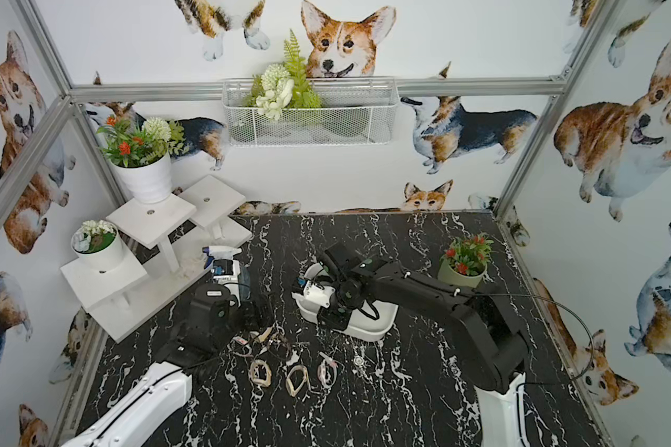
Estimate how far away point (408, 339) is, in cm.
97.0
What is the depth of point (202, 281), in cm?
108.7
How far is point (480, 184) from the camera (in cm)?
122.3
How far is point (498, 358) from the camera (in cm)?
53.9
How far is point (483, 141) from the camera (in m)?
1.099
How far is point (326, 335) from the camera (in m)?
0.979
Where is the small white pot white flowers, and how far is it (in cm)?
(97, 244), 85.9 cm
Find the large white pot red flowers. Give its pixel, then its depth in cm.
(140, 155), 86.1 cm
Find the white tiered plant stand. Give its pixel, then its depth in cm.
(169, 239), 101.3 cm
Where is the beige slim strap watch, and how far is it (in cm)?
(294, 391), 85.7 cm
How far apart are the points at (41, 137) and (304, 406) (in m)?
0.798
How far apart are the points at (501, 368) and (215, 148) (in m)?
0.876
